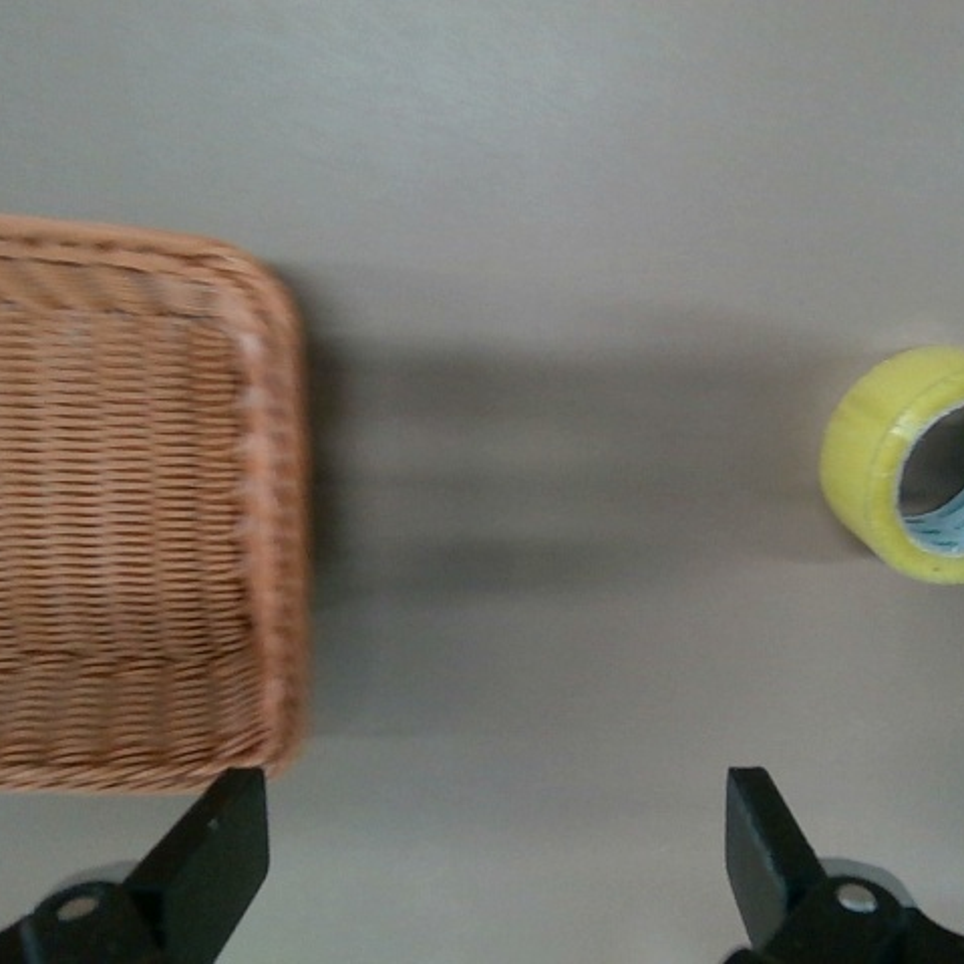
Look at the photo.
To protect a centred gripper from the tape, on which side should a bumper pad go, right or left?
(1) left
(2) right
2
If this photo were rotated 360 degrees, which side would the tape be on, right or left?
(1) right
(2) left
1
